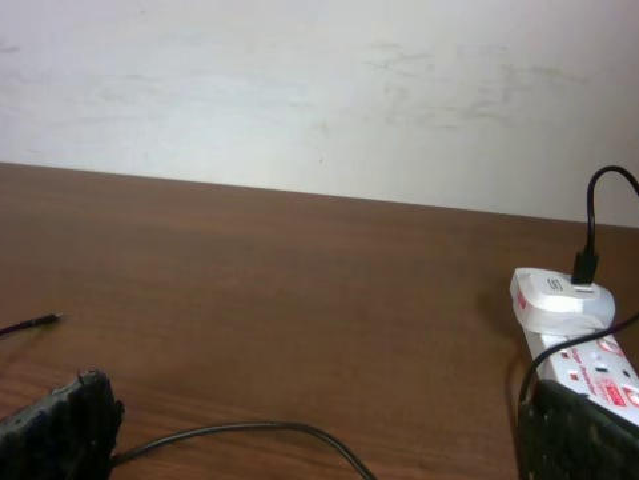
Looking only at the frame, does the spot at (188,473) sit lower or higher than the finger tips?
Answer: lower
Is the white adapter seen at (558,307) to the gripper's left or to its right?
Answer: right
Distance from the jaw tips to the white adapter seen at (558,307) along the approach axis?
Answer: 0.210 metres
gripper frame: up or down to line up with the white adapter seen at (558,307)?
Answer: down
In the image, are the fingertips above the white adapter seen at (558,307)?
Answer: no
